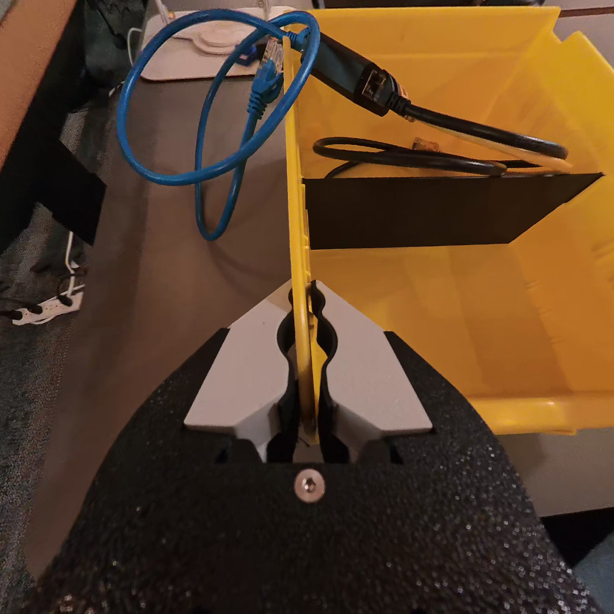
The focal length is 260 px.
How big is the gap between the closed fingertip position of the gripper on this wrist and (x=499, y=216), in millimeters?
166

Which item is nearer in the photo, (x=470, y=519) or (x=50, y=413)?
(x=470, y=519)

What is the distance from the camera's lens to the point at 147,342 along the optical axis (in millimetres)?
206

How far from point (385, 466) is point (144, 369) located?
203 millimetres

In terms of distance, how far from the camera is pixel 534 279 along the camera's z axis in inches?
8.43

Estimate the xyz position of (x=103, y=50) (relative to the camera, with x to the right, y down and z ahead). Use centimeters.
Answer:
(-119.2, -150.1, 150.9)

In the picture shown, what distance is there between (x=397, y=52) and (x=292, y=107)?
0.14m

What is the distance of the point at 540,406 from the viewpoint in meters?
0.13

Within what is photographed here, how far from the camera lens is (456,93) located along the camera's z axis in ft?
0.78

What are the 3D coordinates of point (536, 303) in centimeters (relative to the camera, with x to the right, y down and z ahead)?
(18.9, -0.3, 21.2)

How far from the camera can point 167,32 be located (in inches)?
7.37

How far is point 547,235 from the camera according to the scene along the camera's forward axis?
204mm

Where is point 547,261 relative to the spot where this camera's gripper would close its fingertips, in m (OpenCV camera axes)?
(0.190, -0.021, 0.052)

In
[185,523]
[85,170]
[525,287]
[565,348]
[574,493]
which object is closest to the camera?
[185,523]

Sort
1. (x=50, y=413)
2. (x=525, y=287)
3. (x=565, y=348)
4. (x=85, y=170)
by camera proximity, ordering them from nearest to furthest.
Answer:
(x=565, y=348) → (x=525, y=287) → (x=85, y=170) → (x=50, y=413)

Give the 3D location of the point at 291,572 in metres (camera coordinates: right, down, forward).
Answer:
(-0.002, 0.041, 0.040)

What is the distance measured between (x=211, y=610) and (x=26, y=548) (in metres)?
0.23

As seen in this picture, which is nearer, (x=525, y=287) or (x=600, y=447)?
(x=600, y=447)

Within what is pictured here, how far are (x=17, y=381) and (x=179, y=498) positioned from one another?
4.168 feet

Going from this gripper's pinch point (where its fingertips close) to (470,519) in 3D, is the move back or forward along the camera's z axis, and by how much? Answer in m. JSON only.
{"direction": "back", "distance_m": 0.106}

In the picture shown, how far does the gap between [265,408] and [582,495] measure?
0.765 feet

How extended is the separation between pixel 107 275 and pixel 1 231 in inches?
2.67

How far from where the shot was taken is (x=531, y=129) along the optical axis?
214 millimetres

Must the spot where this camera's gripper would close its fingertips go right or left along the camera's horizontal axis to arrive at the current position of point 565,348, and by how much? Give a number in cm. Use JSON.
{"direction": "right", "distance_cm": 19.3}

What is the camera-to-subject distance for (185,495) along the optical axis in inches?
1.89

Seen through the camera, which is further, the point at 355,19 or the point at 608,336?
the point at 355,19

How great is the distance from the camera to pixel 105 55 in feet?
4.90
